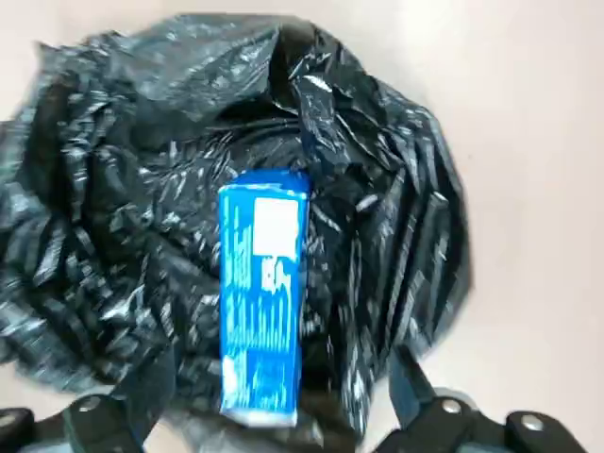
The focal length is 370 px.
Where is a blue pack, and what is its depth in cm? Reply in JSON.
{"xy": [266, 293], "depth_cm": 24.2}
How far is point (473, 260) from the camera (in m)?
0.280
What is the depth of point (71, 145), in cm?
29.0
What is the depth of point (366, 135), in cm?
23.1
